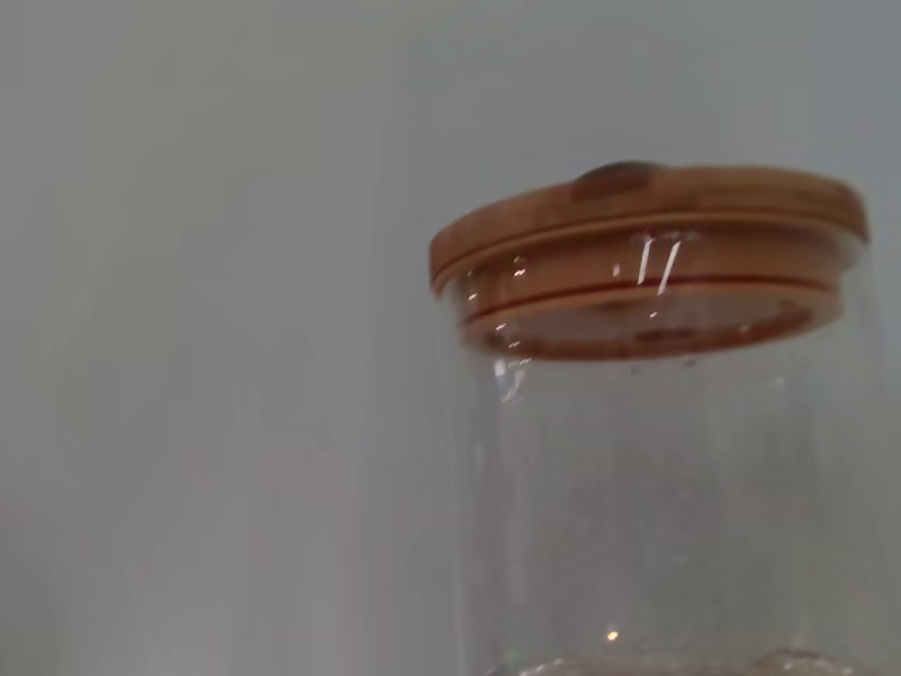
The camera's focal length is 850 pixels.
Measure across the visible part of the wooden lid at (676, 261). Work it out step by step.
True span ≈ 13.7 cm
Endpoints: (430, 261), (852, 261)
Span in the image = 852 - 430 = 422 px
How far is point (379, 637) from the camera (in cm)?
54.9
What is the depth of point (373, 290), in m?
0.56
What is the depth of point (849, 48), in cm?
36.4
